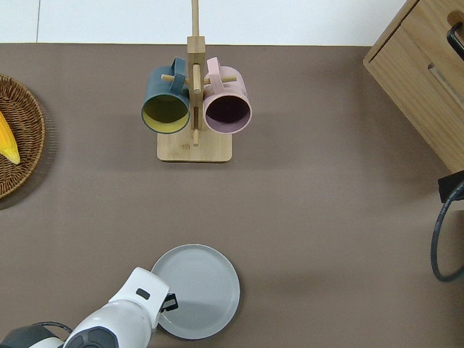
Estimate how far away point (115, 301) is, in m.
0.617
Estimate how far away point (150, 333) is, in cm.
61.2
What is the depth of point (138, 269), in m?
0.646
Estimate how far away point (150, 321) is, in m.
0.619
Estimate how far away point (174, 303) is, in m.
0.751
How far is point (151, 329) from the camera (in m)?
0.622
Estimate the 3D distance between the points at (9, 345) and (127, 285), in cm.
17.5
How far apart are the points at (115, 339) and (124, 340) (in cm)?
1.4
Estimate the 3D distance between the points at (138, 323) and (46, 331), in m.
0.132
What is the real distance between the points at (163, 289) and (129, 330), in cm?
12.0
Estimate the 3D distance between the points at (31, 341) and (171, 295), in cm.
26.2
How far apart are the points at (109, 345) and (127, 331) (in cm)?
3.5
